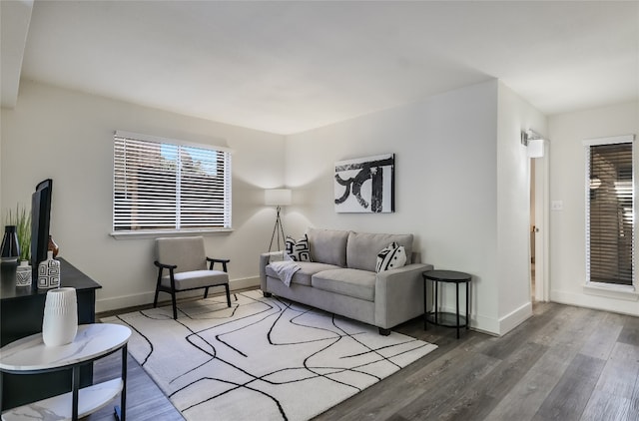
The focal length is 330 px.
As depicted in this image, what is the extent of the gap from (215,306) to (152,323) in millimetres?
778

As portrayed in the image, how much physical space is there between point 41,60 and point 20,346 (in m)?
2.62

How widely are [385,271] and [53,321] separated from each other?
2565 millimetres

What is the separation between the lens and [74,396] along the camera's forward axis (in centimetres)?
144

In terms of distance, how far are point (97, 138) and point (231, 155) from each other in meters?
1.72

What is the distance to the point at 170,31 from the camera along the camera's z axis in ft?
7.97

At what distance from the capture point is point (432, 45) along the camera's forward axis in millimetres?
2607

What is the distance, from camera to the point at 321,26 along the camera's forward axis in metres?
2.35

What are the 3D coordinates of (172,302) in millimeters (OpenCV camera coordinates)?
(-1778, 1115, 4027)

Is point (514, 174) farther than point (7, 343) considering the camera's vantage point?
Yes

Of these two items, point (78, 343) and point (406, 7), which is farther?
point (406, 7)

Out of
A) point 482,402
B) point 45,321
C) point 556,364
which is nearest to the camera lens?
point 45,321

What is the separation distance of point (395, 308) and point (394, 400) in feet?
3.85

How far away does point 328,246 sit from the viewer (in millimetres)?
4480

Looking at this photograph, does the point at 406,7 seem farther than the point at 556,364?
No

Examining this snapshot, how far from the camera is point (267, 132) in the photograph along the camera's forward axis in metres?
5.46

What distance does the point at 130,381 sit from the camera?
2.33m

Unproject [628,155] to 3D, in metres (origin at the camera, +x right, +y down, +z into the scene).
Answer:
(3.62, -0.65, 3.91)

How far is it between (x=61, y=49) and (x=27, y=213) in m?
1.73

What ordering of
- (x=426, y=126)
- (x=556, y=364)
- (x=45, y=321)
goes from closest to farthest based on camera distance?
(x=45, y=321), (x=556, y=364), (x=426, y=126)

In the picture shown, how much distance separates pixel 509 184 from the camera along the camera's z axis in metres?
3.46

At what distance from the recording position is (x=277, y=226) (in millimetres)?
5598

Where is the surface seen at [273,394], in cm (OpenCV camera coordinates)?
(-30, 119, 215)
